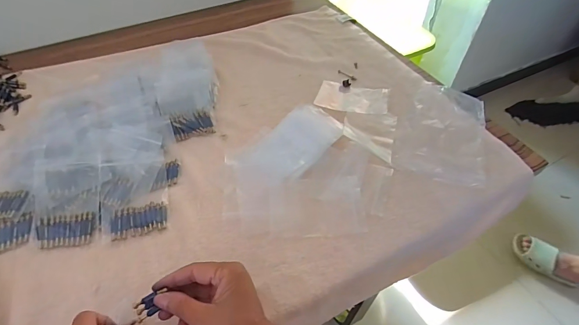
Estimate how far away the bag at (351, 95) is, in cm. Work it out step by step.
Edges: (317, 94), (387, 103)
Real span ≈ 12.0 cm
Span in the image = √((387 − 317)² + (103 − 94)²) = 71 px
Focal length ≈ 340 px
Distance from the camera = focal length × real span ÷ span in the image = 340 × 12.0 ÷ 71 = 57.5 cm
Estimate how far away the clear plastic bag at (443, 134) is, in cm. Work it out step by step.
Edges: (438, 85), (438, 180)
Real span ≈ 14.2 cm
Span in the image = 180 − 85 = 95 px
Distance from the camera = focal length × real span ÷ span in the image = 340 × 14.2 ÷ 95 = 50.8 cm
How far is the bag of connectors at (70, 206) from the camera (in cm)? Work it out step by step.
Edges: (69, 164), (68, 247)
Real span ≈ 10.4 cm
Span in the image = √((69 − 68)² + (247 − 164)²) = 83 px
Distance from the camera = focal length × real span ÷ span in the image = 340 × 10.4 ÷ 83 = 42.6 cm
